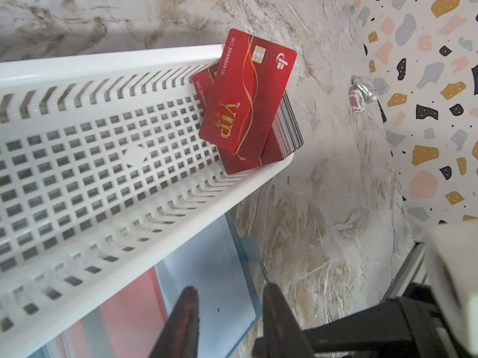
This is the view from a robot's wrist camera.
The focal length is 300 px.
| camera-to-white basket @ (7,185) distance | 15.0 centimetres |
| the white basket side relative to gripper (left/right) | Left |
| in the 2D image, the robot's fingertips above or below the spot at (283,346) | Above |
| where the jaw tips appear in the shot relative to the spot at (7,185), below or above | Below |
